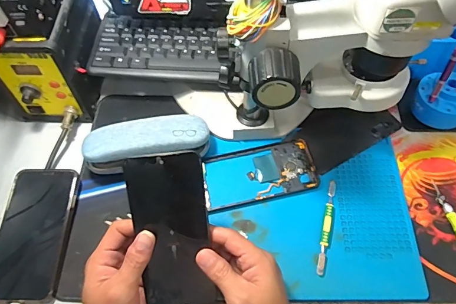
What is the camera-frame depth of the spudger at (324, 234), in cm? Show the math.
Edge pixels: (333, 180), (321, 276)
Physical size parallel to the image plane ≈ 11.7 cm
Size in pixels = √((333 - 321)² + (276 - 180)²) = 97 px
Focal length ≈ 360 px
Distance = focal length × physical size / size in pixels = 360 × 11.7 / 97 = 43.4 cm
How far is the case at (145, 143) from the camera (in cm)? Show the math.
Edge pixels: (82, 155), (209, 129)
Physical size parallel to the image plane ≈ 16.9 cm
Size in pixels = √((209 - 82)² + (155 - 129)²) = 130 px
Distance = focal length × physical size / size in pixels = 360 × 16.9 / 130 = 46.8 cm
